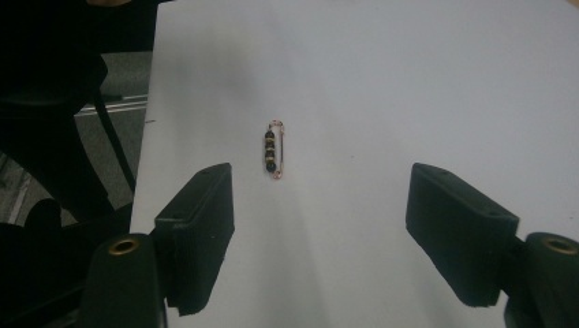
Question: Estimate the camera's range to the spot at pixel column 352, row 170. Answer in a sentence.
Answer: The spot at pixel column 352, row 170 sits about 222 millimetres away.

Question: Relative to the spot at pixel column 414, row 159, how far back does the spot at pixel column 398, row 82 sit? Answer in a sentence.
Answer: The spot at pixel column 398, row 82 is farther by 55 millimetres.

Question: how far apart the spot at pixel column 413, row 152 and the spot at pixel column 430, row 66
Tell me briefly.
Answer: Straight line: 122 millimetres.

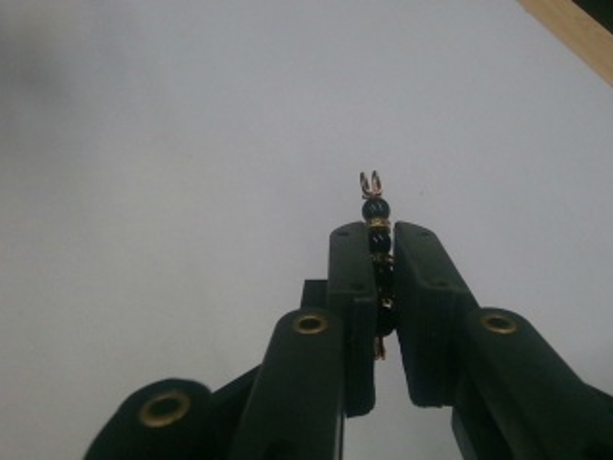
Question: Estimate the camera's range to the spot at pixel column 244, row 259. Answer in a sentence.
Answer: The spot at pixel column 244, row 259 sits about 237 millimetres away.

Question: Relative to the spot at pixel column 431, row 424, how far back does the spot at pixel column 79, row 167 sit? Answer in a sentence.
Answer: The spot at pixel column 79, row 167 is farther by 69 millimetres.

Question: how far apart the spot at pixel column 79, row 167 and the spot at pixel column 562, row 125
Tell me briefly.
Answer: Straight line: 344 millimetres.

